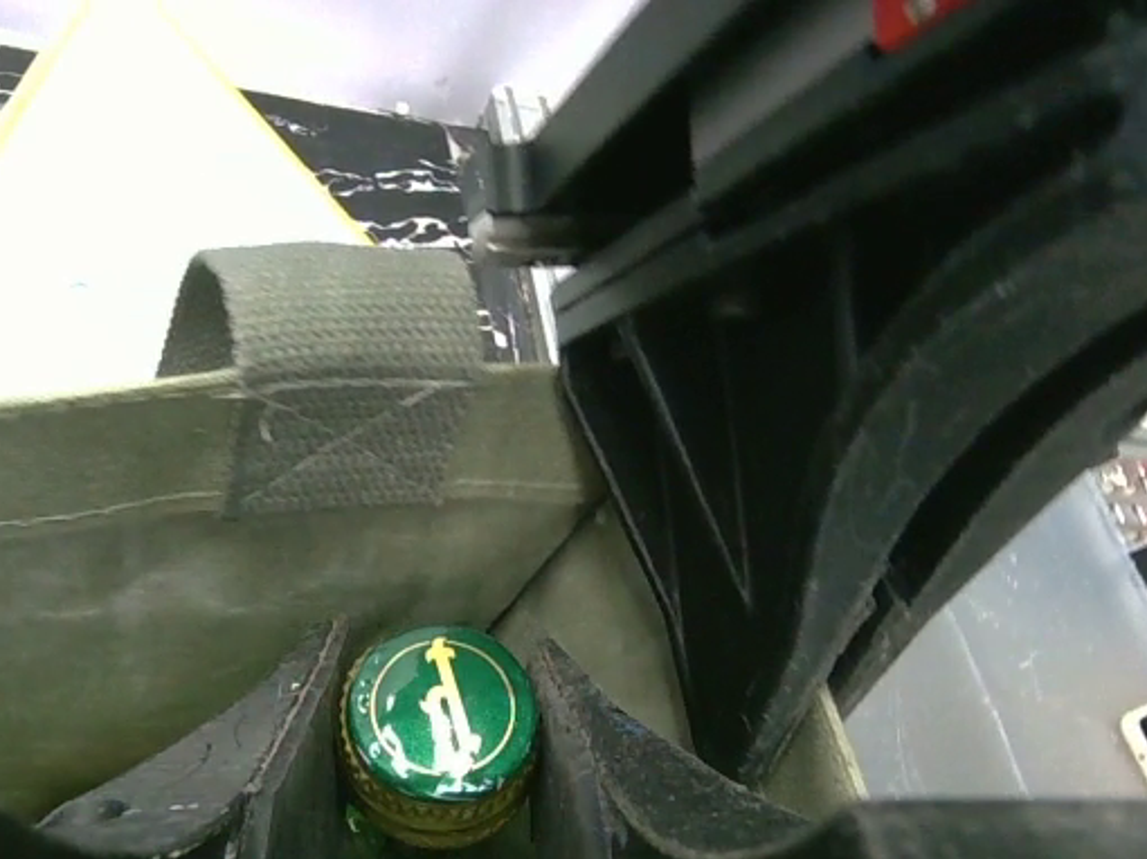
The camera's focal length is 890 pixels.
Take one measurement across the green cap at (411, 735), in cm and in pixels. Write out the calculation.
True size ≈ 2.1 cm
Endpoints: (342, 735), (536, 735)
Size in pixels = 536 - 342 = 194 px
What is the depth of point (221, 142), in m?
0.41
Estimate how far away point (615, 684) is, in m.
0.18
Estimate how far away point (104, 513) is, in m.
0.13
